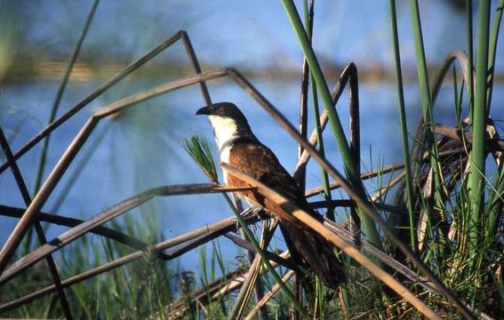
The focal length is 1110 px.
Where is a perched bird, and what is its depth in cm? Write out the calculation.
Position in the image: (275, 179)
Endpoints: (212, 104), (337, 285)
Apparent size = sqrt((337 - 212)^2 + (285 - 104)^2) = 220 px
Real size: about 39.0 cm
Distance = focal length * real size / apparent size = 1110 * 39.0 / 220 = 196.8 cm
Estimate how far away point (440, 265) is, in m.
1.653
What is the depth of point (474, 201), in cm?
166.0
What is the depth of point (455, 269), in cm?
162.7
